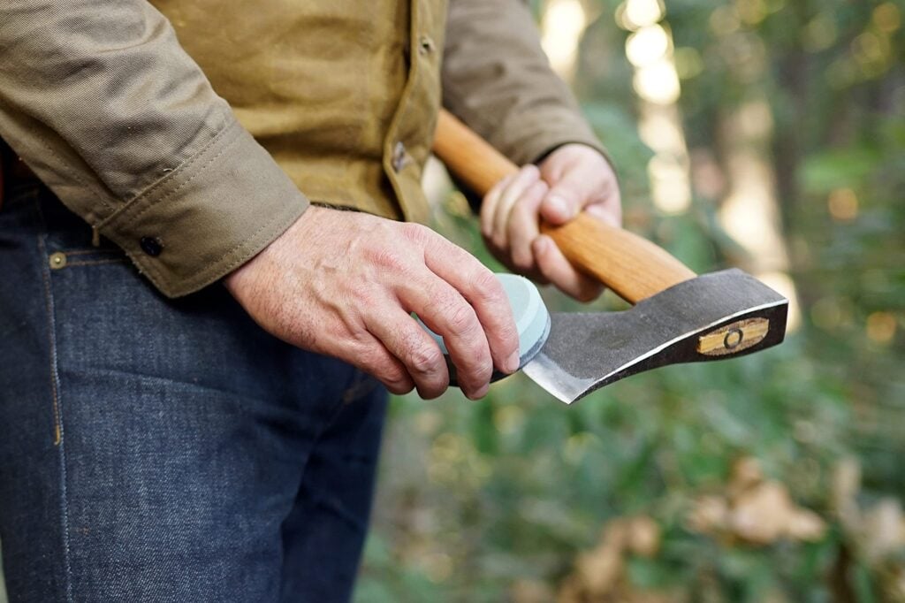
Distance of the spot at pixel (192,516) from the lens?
approximately 820 millimetres
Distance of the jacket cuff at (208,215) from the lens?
approximately 806 millimetres
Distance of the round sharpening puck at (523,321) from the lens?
approximately 844 millimetres
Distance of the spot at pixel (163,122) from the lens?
approximately 785 millimetres
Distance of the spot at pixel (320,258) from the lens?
approximately 809 millimetres
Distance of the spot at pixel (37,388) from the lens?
approximately 829 millimetres
